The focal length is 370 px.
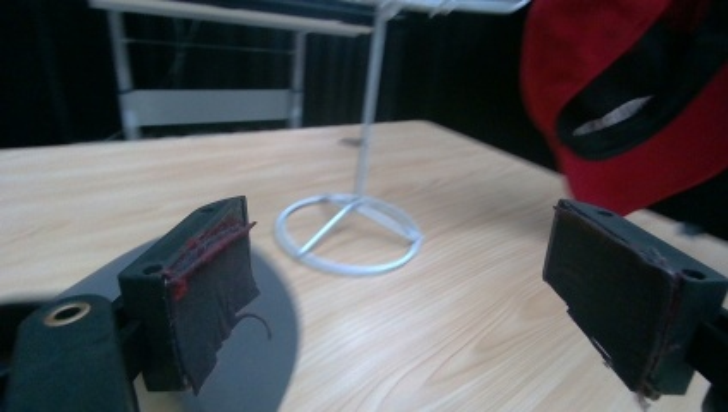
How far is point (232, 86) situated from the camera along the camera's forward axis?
1994mm

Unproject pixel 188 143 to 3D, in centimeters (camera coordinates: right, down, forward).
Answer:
(-24.4, -8.8, 51.5)

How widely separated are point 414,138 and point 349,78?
6.687ft

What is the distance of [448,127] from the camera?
1.767 m

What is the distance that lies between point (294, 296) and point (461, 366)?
0.412 ft

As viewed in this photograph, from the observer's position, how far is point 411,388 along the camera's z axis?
22.0cm

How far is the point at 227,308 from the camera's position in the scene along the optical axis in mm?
88

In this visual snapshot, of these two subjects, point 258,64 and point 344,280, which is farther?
point 258,64

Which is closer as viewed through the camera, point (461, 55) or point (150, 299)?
point (150, 299)

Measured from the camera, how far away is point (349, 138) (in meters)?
0.636

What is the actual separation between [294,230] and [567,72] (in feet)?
0.866

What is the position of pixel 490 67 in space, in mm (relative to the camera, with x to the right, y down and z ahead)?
(518, -572, 1529)

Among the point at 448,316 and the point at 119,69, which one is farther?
the point at 119,69

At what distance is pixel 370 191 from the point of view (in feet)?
1.499

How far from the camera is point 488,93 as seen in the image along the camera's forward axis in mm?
1559

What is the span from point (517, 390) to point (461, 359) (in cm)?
3.7

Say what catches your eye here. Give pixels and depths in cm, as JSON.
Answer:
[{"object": "grey cap", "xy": [265, 342], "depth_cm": 22.1}]

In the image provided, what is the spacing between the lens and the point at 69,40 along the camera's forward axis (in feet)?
4.624
